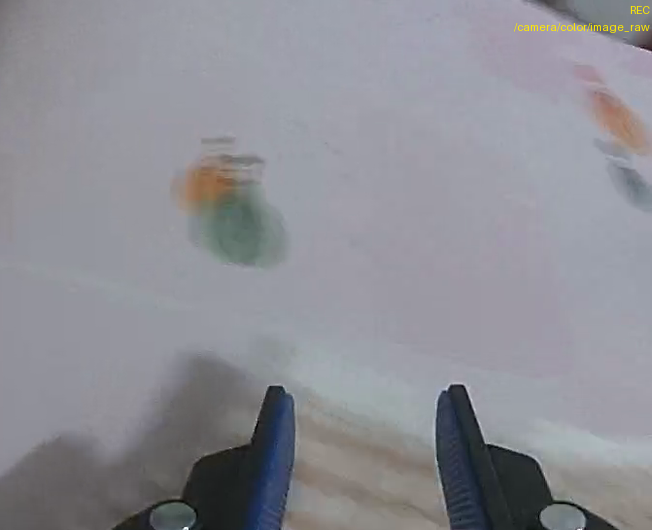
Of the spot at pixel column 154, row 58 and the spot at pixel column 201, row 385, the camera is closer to the spot at pixel column 201, row 385.
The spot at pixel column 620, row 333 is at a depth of 29 cm.
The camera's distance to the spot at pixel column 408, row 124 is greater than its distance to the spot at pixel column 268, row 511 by 20 cm.
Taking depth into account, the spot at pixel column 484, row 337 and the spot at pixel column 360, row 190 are 8 cm apart.
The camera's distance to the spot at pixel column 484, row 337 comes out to 24 cm.
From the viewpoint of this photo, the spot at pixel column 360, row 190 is 25 cm away.
